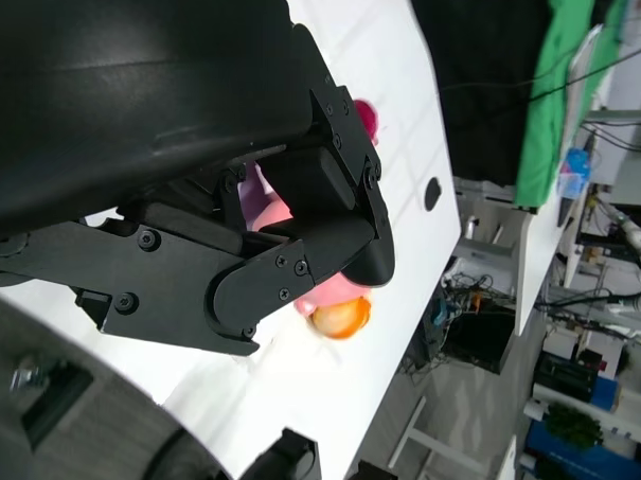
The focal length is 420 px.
Looking at this photo, is point (100, 472) or point (398, 322) farther from where the picture was taken?
Answer:
Probably point (100, 472).
distance camera point (432, 46)
Answer:
Roughly 891 mm from the viewpoint.
depth of point (214, 259)
Answer:
I'd estimate 93 mm.
How far into the scene is point (111, 389), counting from the camera?
Answer:
I'd say 1143 mm.
Could you tell me how far apart point (100, 472) and point (248, 96) really are?
Answer:
Around 1423 mm.
I want to know how far point (111, 389) is from point (203, 235).
Answer:
They're about 1253 mm apart.
